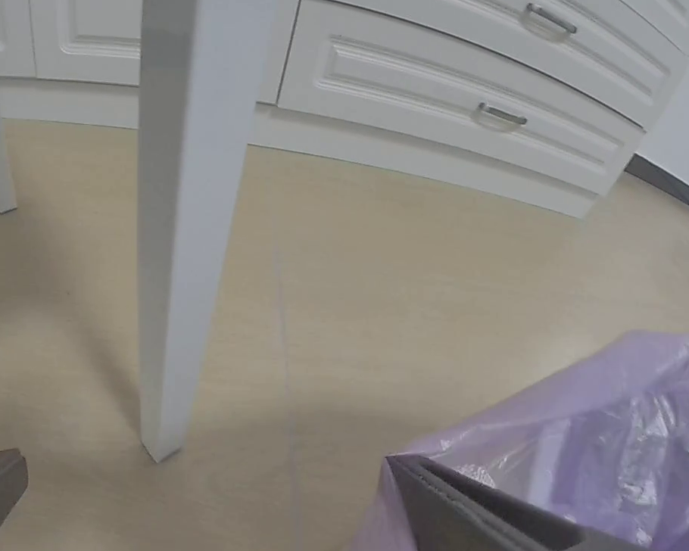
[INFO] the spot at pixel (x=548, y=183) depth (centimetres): 85.4
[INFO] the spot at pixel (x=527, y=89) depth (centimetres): 66.9
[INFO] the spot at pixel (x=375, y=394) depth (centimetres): 40.5
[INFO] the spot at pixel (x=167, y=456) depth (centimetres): 27.3
